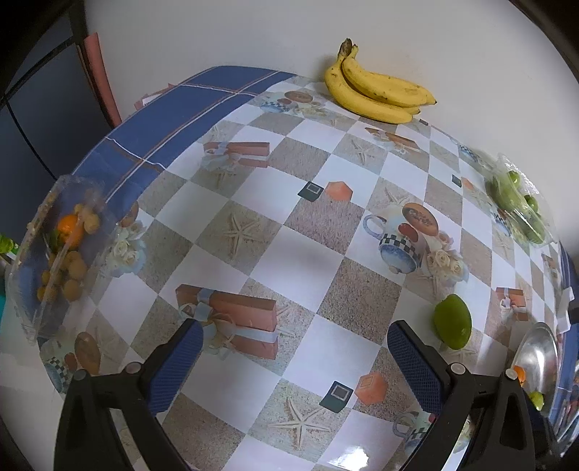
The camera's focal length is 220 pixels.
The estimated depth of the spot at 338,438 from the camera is 13.8 cm.
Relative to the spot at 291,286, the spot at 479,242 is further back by 3.2 cm.
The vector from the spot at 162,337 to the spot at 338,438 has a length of 17.8 cm.
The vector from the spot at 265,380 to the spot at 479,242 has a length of 30.9 cm.
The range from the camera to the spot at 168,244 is 20.2 cm.
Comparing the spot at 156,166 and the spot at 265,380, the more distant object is the spot at 156,166.
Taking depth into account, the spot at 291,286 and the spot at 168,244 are 13.2 cm apart.
